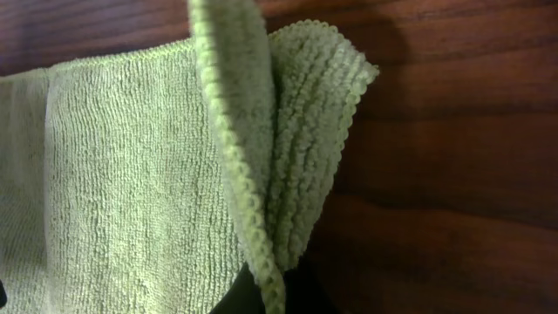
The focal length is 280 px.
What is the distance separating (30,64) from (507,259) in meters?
0.239

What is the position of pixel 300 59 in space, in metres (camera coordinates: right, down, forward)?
(0.007, -0.030, 0.088)

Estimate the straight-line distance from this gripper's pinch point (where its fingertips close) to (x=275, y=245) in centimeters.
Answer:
1.8

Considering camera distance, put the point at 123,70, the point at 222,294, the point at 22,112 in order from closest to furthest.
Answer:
the point at 222,294 < the point at 123,70 < the point at 22,112

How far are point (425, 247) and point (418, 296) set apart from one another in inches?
0.56

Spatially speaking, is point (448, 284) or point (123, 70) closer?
point (448, 284)

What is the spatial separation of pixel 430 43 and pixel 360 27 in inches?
0.81

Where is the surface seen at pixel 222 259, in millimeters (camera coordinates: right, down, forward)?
(-19, 38, 102)

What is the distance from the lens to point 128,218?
12.3 cm

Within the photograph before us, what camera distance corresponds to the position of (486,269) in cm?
7.3

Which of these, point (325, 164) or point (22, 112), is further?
point (22, 112)

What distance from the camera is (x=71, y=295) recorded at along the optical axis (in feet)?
0.439

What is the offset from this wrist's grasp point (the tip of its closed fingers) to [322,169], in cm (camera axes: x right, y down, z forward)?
(1.4, -3.1, -1.0)

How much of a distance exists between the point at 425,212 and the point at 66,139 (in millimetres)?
157

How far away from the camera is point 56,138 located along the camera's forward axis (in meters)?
0.140

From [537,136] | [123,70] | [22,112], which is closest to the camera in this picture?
[537,136]

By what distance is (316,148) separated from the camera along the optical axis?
8.5 cm

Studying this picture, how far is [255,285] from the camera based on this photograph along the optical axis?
2.45 inches

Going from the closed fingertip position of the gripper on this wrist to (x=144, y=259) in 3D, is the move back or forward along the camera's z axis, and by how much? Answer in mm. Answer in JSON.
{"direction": "forward", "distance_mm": 24}

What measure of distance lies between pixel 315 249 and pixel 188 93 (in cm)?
7.4

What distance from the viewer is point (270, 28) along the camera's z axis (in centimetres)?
10.0

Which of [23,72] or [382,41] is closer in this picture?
[382,41]

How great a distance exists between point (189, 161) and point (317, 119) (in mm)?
54

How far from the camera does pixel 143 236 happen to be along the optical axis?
4.70 inches

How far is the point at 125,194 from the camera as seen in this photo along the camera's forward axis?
123 mm

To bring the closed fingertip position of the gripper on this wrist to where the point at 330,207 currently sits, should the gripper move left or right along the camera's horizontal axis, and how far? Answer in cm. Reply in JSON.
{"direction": "right", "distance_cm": 1.7}

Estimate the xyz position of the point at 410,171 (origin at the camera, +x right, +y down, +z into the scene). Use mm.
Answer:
(38, 4, 81)
